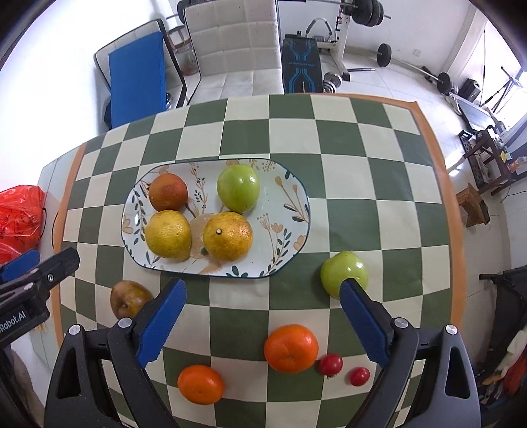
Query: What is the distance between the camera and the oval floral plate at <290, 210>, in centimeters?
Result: 25.8 centimeters or so.
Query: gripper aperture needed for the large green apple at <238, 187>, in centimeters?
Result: 5.1 centimeters
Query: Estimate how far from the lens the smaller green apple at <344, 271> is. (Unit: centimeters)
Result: About 20.6 centimeters.
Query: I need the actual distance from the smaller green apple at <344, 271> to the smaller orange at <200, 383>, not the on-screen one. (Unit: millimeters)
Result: Roughly 219 millimeters in a straight line.
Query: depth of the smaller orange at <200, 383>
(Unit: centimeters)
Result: Roughly 18.3 centimeters.
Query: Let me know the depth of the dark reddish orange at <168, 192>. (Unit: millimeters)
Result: Around 233 millimeters.
